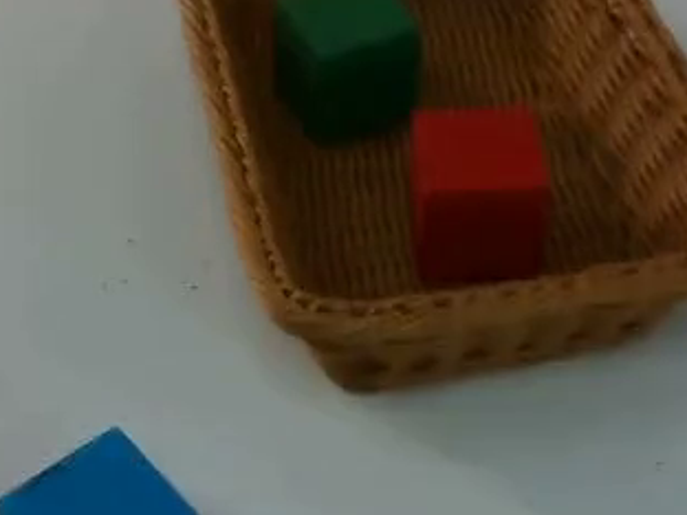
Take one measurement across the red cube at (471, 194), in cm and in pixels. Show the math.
Actual size ~ 5.1 cm
Edge pixels: (416, 196), (550, 193)
Size in pixels = sqrt((550 - 416)**2 + (196 - 193)**2) = 134 px
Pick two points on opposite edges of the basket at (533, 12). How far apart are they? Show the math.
Actual size ~ 19.3 cm
Edge pixels: (222, 162), (674, 46)
Size in pixels = sqrt((674 - 222)**2 + (162 - 46)**2) = 467 px
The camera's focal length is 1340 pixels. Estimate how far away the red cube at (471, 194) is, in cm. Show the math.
Distance from the camera = focal length * actual size / size in pixels = 1340 * 5.1 / 134 = 51.0 cm
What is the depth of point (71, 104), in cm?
63.8
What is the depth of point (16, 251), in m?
0.578
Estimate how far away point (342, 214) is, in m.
0.574
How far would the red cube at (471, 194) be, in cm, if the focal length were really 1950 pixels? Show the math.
Distance from the camera = focal length * actual size / size in pixels = 1950 * 5.1 / 134 = 74.2 cm
